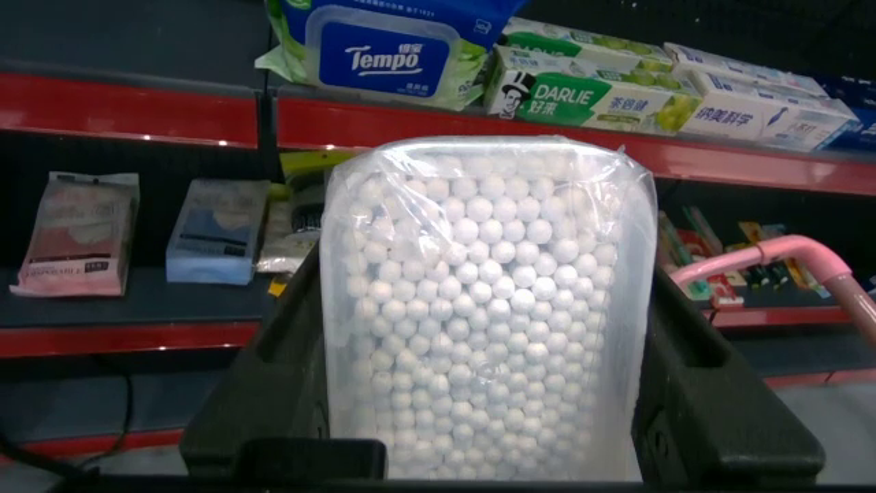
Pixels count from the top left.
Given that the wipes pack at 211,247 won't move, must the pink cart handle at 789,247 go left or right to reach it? left
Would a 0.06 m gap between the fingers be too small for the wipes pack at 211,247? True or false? True
